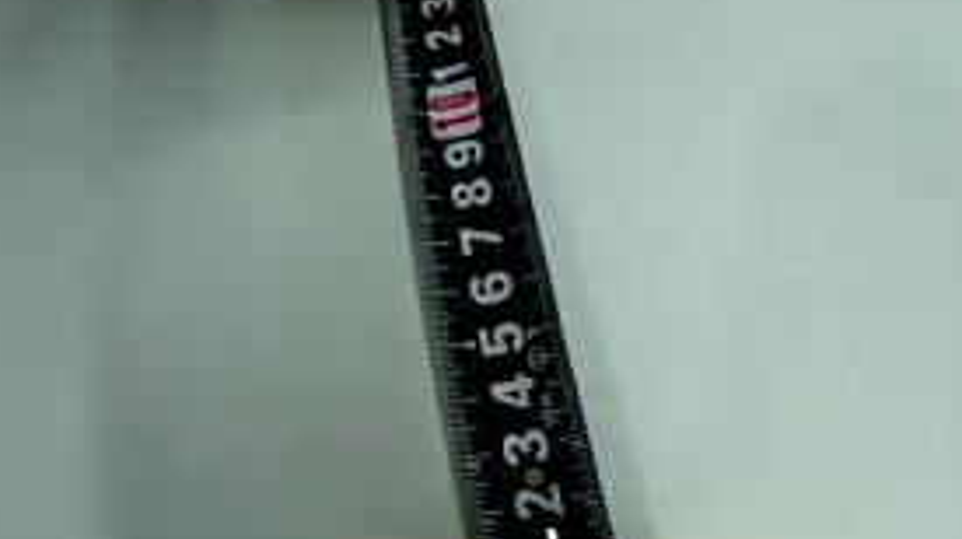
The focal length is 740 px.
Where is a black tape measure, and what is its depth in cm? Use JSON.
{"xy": [540, 533], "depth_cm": 11.2}
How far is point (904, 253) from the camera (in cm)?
14.1
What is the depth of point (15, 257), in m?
0.16
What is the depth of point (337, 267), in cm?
14.9
